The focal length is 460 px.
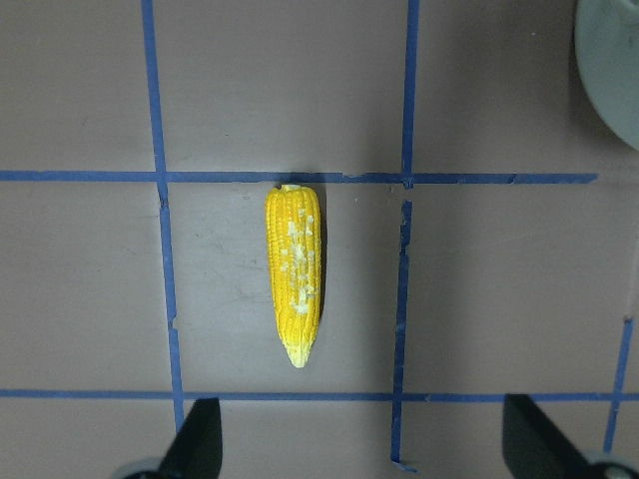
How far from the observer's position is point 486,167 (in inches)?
17.44

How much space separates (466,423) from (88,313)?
423 millimetres

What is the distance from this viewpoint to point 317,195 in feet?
1.477

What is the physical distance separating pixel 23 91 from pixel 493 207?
457 millimetres

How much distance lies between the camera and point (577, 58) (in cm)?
38.6

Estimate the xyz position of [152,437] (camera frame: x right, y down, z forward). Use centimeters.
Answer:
(-19.0, 22.0, 51.7)

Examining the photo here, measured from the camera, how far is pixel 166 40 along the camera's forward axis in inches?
16.41

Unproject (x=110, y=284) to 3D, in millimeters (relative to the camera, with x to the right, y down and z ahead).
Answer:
(-216, 44, 473)

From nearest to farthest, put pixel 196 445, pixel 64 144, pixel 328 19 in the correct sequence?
1. pixel 196 445
2. pixel 328 19
3. pixel 64 144

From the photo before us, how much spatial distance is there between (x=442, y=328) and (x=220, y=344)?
23.4 cm

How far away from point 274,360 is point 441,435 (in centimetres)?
20.6

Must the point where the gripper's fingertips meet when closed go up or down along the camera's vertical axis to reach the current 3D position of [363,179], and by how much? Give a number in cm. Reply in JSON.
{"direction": "up", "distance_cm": 11.8}

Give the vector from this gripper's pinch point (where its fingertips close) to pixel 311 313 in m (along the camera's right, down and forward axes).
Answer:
(-0.023, 0.011, 0.278)

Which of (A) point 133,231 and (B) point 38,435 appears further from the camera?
(B) point 38,435

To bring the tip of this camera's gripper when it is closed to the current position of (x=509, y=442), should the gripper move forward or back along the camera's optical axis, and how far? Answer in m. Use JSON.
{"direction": "back", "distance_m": 0.020}

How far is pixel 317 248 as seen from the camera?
42.6 centimetres

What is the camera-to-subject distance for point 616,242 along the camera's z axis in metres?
0.461

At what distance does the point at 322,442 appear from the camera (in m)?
0.518

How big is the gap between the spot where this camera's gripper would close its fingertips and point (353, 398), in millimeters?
363

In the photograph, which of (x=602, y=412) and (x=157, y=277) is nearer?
(x=157, y=277)

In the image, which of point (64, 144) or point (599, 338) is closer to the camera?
point (64, 144)

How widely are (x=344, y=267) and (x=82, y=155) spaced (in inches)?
10.86

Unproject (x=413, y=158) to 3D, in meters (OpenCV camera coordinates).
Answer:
(0.087, -0.079, 0.441)

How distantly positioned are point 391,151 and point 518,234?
0.498ft

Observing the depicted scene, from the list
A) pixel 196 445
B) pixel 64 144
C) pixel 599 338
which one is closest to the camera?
pixel 196 445

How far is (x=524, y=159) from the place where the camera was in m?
0.441

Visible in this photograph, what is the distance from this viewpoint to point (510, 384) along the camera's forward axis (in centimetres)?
50.0
